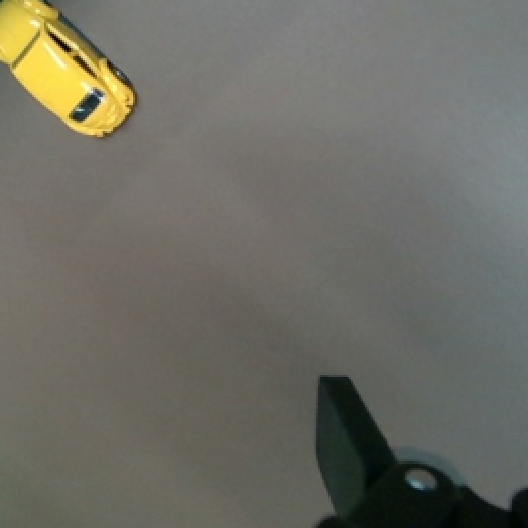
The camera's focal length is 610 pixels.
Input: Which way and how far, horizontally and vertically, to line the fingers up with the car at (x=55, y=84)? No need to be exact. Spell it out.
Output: left by three inches, then up by four inches
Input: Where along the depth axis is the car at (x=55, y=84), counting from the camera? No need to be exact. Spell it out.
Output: fifteen inches
